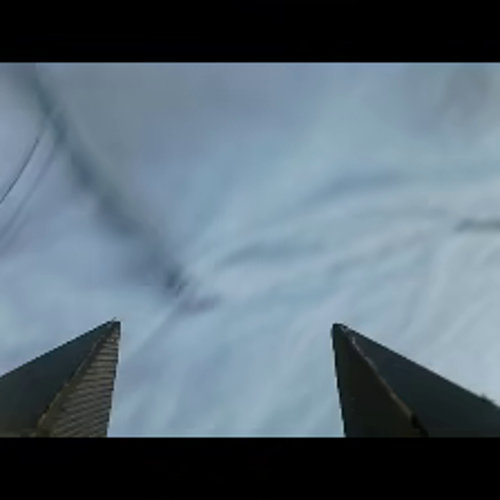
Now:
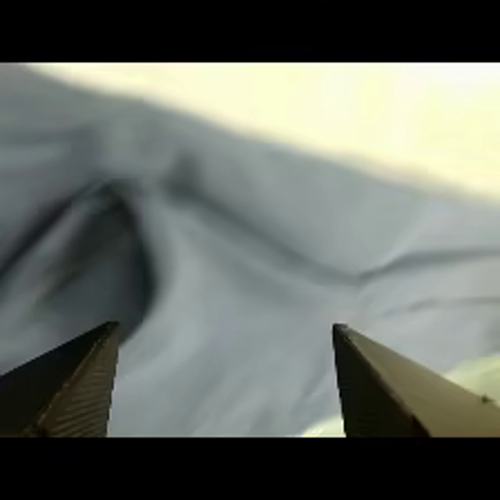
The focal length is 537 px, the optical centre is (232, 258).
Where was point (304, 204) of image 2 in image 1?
out of view
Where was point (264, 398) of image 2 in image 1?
[415, 242]
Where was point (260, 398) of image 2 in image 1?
[409, 241]
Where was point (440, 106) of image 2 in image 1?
out of view
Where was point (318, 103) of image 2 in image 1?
out of view
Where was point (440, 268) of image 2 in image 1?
out of view
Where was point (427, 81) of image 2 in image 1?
out of view
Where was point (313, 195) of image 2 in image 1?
out of view
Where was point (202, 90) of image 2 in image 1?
out of view
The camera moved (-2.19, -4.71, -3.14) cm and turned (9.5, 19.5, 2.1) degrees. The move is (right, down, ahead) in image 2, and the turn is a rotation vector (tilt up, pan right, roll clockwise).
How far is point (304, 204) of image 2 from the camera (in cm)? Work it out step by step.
Match in image 1: out of view, so can't triangulate
Estimated depth ≈ 29.4 cm
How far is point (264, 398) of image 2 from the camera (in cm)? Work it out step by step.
Match in image 1: (415, 242)
Lens distortion: small
Without the rotation = (415, 242) rotated by (-9.5, -19.5, -2.1) degrees = (227, 328)
Disparity in y = 328 - 398 = -70 px
Pixels from centre = 328 - 258 = 70 px
Depth = (focal length * move down - pixels from centre * move ahead) / disparity = (537 * (-4.71) - 70 * (-3.14)) / (-70) = (-2529.27 - (-219.8)) / (-70) = -2309.47 / (-70) = 33.0 cm
